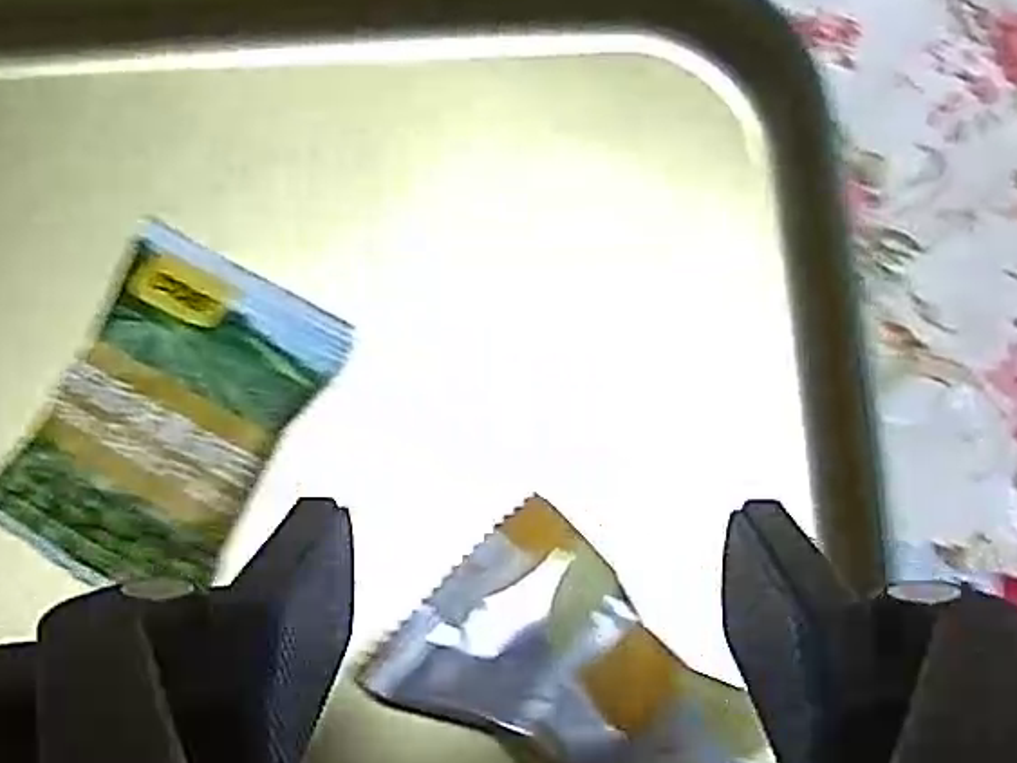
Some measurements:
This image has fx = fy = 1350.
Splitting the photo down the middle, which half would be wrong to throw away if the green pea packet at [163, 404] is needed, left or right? left
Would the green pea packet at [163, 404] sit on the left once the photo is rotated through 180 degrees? no
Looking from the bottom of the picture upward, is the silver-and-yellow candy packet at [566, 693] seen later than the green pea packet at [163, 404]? no
